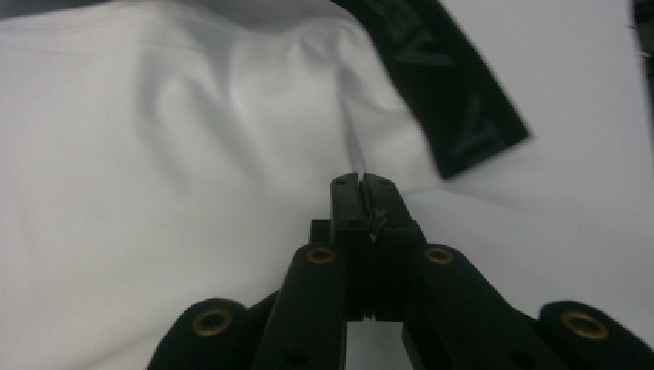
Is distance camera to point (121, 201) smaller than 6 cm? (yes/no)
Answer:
No.
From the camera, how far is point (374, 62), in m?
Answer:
0.157
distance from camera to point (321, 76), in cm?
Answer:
16.1
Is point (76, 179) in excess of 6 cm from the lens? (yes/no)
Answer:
Yes.
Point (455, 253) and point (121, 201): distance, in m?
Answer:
0.123
